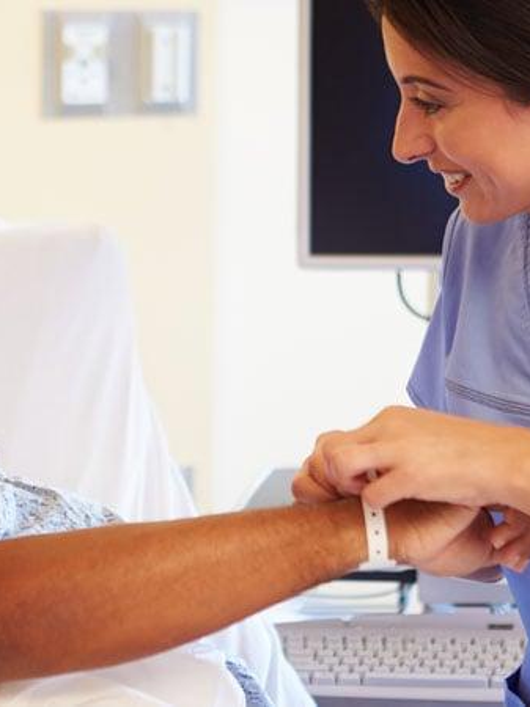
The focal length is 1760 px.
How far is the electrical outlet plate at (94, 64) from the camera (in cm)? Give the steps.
Opposite edges: (86, 11), (86, 117)
Physical size ≈ 18.2 cm
Size in the image = 117 − 11 = 106 px
Distance from the camera = focal length × physical size / size in the image = 1760 × 18.2 / 106 = 302.2 cm
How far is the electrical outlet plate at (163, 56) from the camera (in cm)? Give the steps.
Opposite edges: (167, 12), (167, 113)
Physical size ≈ 17.5 cm
Size in the image = 113 − 12 = 101 px
Distance from the camera = focal length × physical size / size in the image = 1760 × 17.5 / 101 = 305.0 cm
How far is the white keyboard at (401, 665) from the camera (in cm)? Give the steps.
Opposite edges: (285, 655), (523, 655)
Physical size ≈ 28.9 cm
Size in the image = 523 − 285 = 238 px
Distance from the camera = focal length × physical size / size in the image = 1760 × 28.9 / 238 = 213.7 cm
